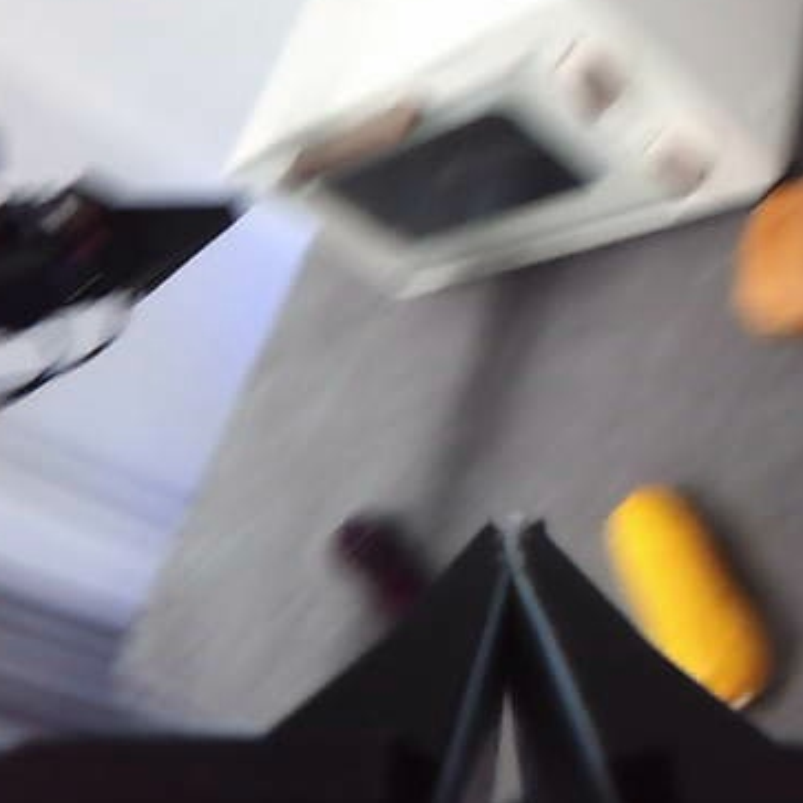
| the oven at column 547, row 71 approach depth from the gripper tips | 44.3 cm |
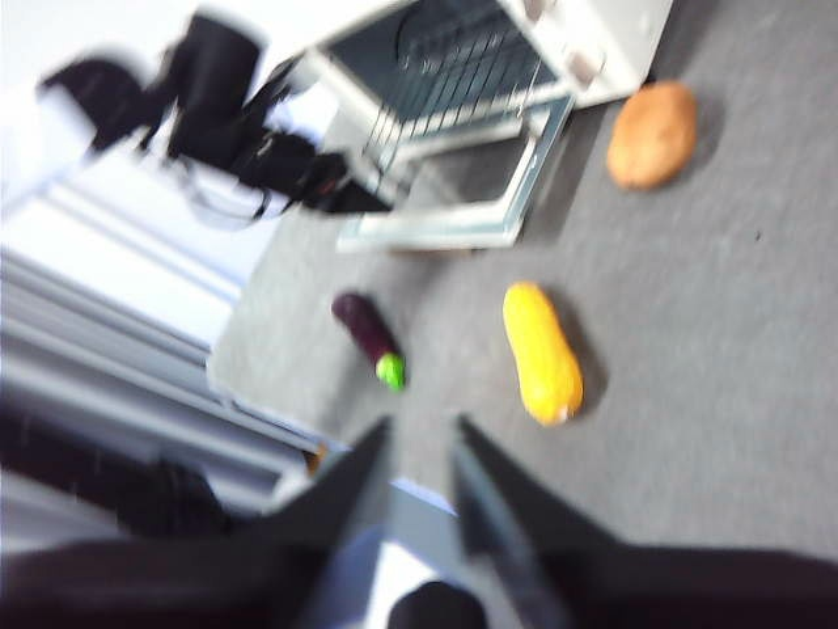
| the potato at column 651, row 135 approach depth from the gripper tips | 36.2 cm |
